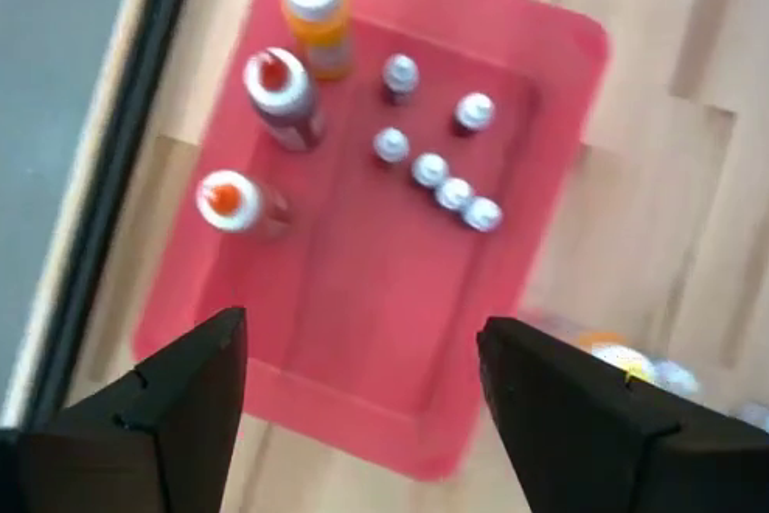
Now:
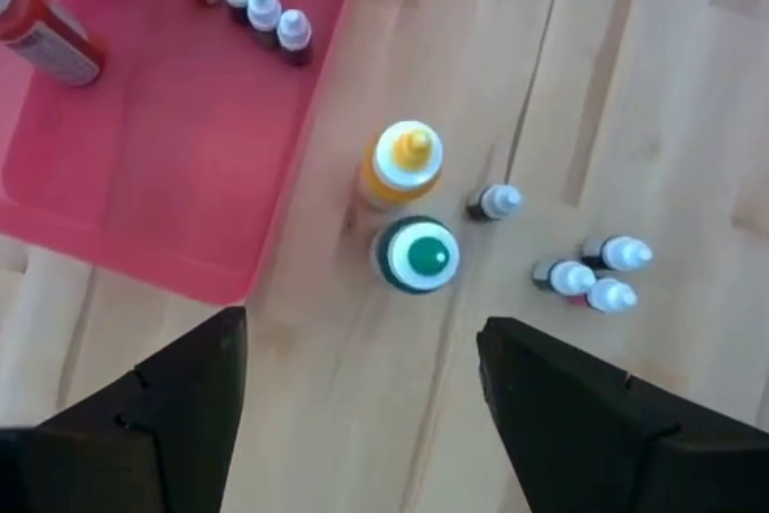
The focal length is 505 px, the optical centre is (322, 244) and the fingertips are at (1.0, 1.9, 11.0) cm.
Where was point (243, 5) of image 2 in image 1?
[434, 187]
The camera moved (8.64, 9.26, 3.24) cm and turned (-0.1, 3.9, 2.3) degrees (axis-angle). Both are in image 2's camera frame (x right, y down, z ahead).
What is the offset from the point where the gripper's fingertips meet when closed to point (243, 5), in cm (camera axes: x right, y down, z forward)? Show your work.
Same point in image 1: (434, 187)
Lens distortion: small
Corrected for the turn = (434, 187) rotated by (0.1, -3.9, -2.3) degrees = (396, 183)
Disparity in y = 183 - 5 = 178 px
Pixels from centre = 183 - 244 = -61 px
Depth = (focal length * move down - pixels from centre * move ahead) / disparity = (505 * 9.26 - (-61) * 3.24) / 178 = (4676.3 - (-197.64)) / 178 = 4873.94 / 178 = 27.4 cm
Right of the camera ≈ -4.4 cm
Down from the camera ≈ -13.1 cm
From the fingertips = (right, down, depth) - fingertips = (-4.4, -13.1, 27.4) - (1.0, 1.9, 11.0) = (-5.4, -15.0, 16.4) cm
Between the fingers? no
